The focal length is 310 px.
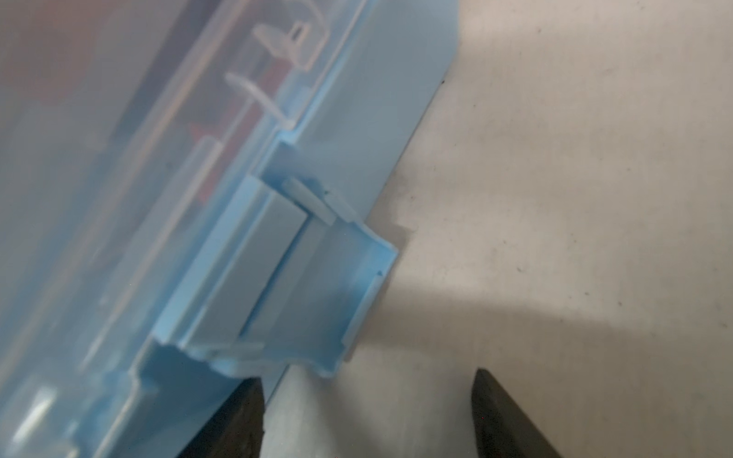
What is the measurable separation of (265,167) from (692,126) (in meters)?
0.139

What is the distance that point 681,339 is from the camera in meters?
0.092

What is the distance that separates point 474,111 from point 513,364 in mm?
91

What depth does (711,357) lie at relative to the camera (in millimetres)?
90

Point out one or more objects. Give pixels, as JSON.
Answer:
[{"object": "blue latch", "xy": [322, 288]}]

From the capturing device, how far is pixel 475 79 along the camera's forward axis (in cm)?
13.5

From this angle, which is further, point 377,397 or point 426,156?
point 426,156

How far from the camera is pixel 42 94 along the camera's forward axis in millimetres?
52

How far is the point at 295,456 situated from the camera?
11.1 centimetres

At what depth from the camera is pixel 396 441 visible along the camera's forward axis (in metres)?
0.104

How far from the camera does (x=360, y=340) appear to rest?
11.7cm

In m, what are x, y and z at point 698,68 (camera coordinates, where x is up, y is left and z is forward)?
(0.053, -0.117, 0.112)

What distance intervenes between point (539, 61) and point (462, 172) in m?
0.055

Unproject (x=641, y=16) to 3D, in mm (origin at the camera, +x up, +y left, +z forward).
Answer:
(78, -108, 123)

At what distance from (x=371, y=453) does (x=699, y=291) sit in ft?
0.358

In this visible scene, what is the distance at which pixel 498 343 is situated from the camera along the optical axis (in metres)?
0.104

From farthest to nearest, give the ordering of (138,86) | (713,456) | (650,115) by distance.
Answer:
(650,115)
(713,456)
(138,86)

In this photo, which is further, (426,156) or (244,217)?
(426,156)
